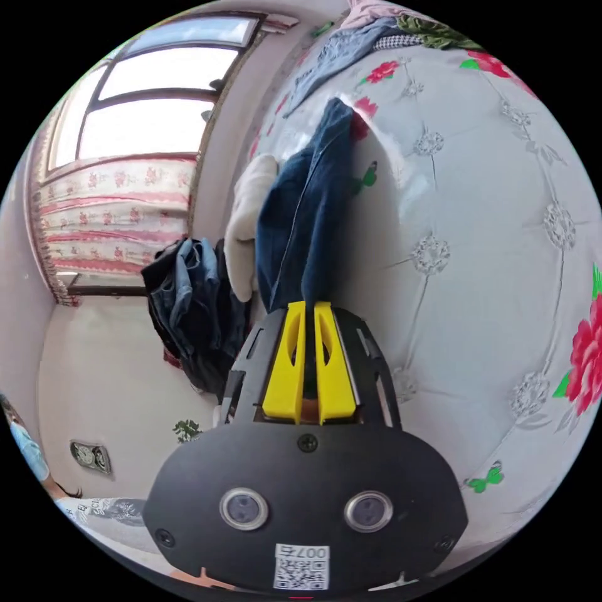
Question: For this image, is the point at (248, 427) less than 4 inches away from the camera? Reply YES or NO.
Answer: YES

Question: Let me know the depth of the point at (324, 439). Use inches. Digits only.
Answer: 1.8

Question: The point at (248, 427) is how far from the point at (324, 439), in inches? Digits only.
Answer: 1.0

